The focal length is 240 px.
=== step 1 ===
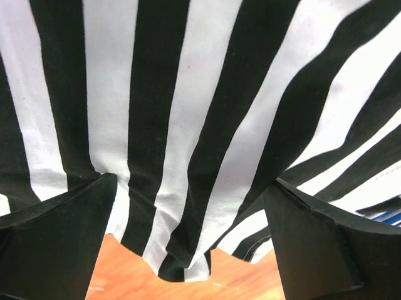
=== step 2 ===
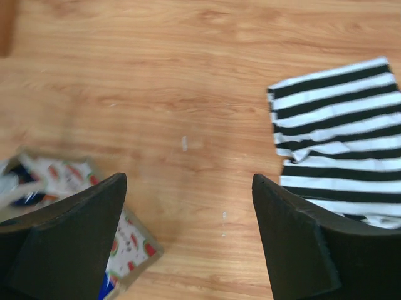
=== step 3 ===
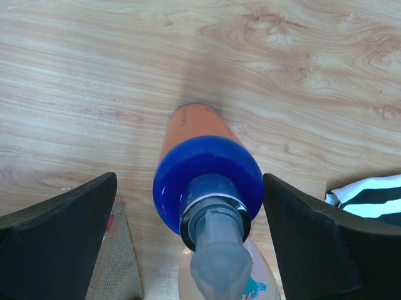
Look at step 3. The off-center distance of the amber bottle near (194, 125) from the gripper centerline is 0.4 cm right.
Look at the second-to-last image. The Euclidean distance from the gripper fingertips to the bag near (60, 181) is 25.2 cm.
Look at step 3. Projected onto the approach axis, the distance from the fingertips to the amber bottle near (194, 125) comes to 2.3 cm.
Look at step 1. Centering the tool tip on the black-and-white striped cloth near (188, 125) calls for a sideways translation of 0.2 cm right.
